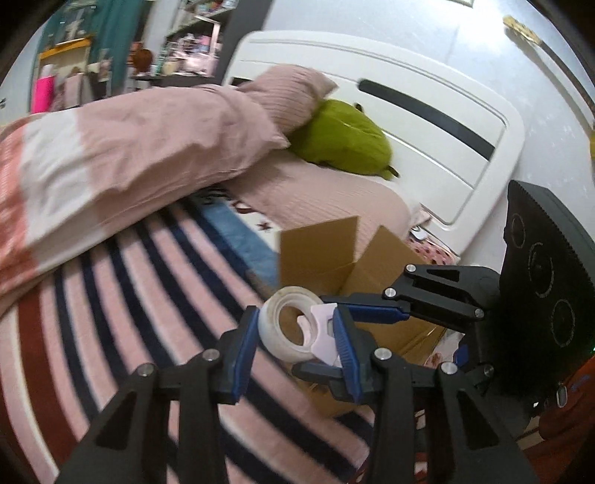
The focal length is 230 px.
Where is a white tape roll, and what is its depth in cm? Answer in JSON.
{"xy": [294, 296], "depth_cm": 12.5}
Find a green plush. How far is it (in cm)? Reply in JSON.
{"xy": [341, 138], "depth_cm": 57.7}
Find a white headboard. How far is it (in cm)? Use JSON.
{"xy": [457, 138], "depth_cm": 51.0}
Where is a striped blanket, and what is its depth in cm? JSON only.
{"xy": [156, 293], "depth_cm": 30.4}
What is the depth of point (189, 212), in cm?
47.3
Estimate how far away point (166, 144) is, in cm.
34.7
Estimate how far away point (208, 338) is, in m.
0.281
